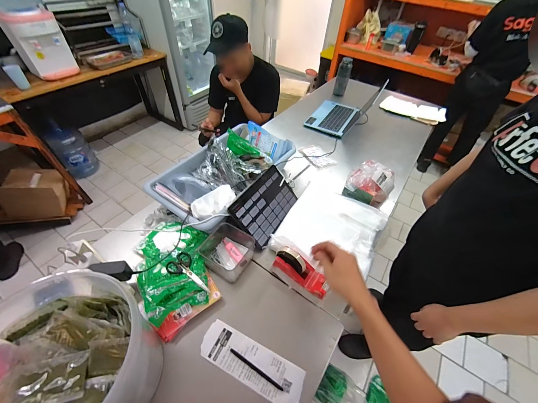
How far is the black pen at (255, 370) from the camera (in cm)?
50.6
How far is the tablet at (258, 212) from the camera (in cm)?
75.1
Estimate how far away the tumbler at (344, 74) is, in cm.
140.6
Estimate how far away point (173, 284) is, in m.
0.623
